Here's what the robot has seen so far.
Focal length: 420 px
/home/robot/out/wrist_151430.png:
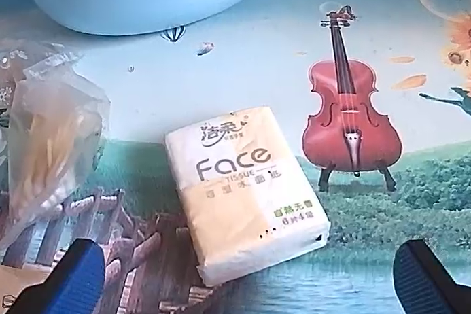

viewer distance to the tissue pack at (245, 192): 15 centimeters
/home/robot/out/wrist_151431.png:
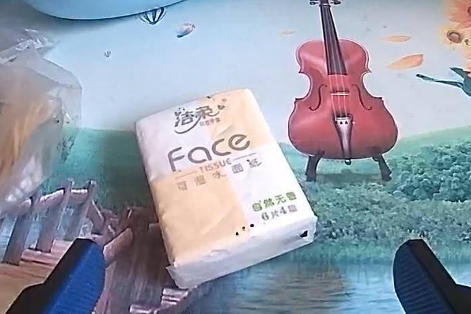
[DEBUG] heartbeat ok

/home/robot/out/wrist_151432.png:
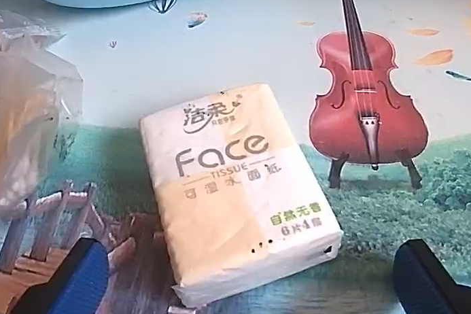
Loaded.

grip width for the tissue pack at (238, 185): 5 centimeters
